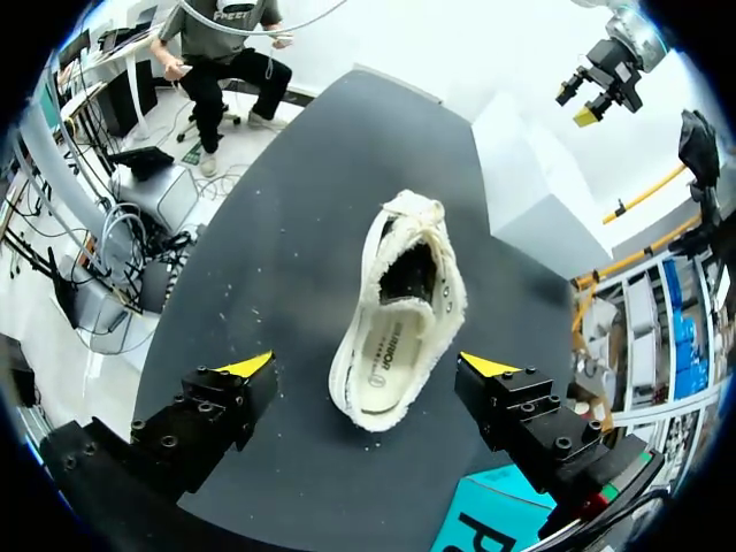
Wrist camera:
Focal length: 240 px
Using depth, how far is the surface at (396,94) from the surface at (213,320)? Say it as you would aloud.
fifty-eight centimetres
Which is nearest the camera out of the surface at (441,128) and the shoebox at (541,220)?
the shoebox at (541,220)
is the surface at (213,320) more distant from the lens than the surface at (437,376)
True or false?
false
